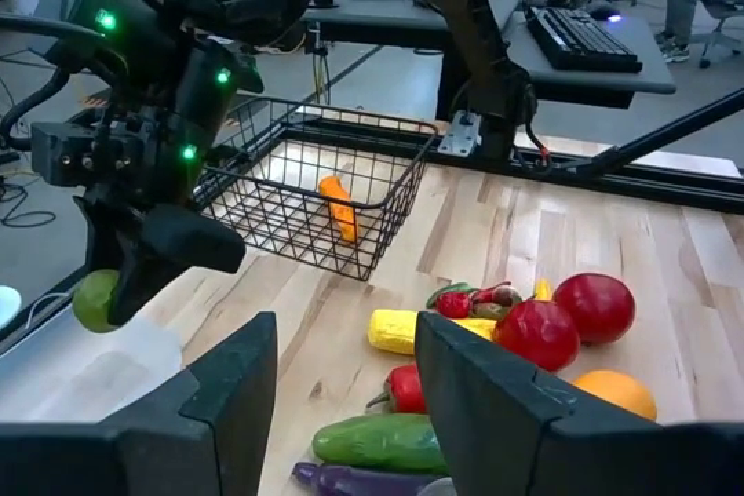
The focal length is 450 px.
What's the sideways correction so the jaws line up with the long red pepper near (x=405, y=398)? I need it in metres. 0.071 m to the right or so.
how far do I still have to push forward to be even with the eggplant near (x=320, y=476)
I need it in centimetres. About 15.2 cm.
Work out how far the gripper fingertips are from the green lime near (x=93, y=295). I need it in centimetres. The gap is 26.9 cm.
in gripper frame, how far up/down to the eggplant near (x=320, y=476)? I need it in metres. The up/down offset of the eggplant near (x=320, y=476) from the tool axis, in gripper coordinates, is 0.209 m down.
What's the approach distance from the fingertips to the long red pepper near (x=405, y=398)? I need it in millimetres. I'd say 208 mm.
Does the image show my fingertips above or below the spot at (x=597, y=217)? The fingertips appear below the spot at (x=597, y=217) in the image.
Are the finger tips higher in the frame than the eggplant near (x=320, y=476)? Yes.
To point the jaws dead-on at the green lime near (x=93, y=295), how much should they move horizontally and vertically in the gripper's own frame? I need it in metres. Move 0.166 m to the left and 0.084 m down.
